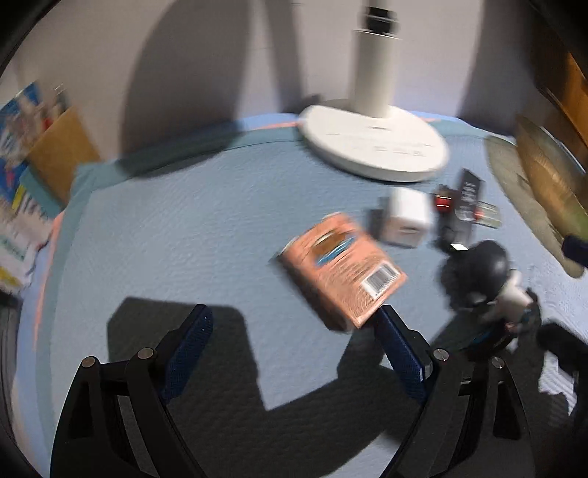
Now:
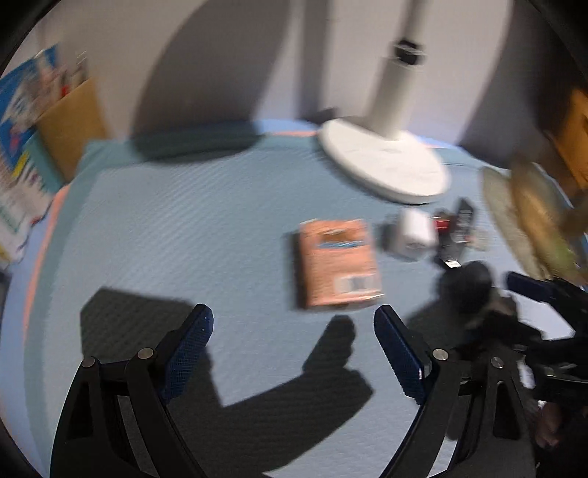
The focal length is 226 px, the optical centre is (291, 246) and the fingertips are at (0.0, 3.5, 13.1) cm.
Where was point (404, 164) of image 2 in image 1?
[394, 142]
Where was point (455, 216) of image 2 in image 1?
[458, 191]
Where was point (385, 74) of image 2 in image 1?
[360, 47]
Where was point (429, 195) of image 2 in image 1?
[425, 170]
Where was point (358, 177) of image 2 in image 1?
[342, 162]
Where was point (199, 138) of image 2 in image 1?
[180, 147]
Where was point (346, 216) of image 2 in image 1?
[330, 205]
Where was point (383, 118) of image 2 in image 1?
[365, 95]
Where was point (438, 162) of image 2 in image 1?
[435, 135]
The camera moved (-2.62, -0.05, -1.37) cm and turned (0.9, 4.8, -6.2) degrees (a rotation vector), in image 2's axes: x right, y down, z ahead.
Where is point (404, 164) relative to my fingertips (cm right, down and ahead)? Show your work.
In image 1: (394, 142)
Lens distortion: large, but it mostly cancels out here
Without the rotation = (394, 142) rotated by (-0.9, -4.8, 6.2) degrees = (381, 160)
Shift in x = 381 - 404 = -23 px
Pixels from centre = 381 - 291 = 90 px
Depth = (focal length * move right - pixels from centre * move ahead) / shift = (226 * (-2.62) - 90 * (-1.37)) / (-23) = (-592.12 - (-123.3)) / (-23) = -468.82 / (-23) = 20.4 cm
Right of the camera ≈ 11.8 cm
Down from the camera ≈ -8.5 cm
Offset = (right, down, depth) - fingertips = (11.8, -8.5, 20.4) - (0.0, 3.5, 13.1) = (11.8, -12.0, 7.3) cm
Between the fingers? no
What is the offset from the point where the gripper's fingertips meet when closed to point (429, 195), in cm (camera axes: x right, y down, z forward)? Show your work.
In image 1: (425, 170)
Lens distortion: large, but it mostly cancels out here
Without the rotation = (425, 170) rotated by (-0.9, -4.8, 6.2) degrees = (407, 190)
Shift in x = 407 - 429 = -22 px
Pixels from centre = 407 - 291 = 116 px
Depth = (focal length * move right - pixels from centre * move ahead) / shift = (226 * (-2.62) - 116 * (-1.37)) / (-22) = (-592.12 - (-158.92)) / (-22) = -433.2 / (-22) = 19.7 cm
Right of the camera ≈ 14.2 cm
Down from the camera ≈ -5.2 cm
Offset = (right, down, depth) - fingertips = (14.2, -5.2, 19.7) - (0.0, 3.5, 13.1) = (14.2, -8.7, 6.6) cm
Between the fingers? no
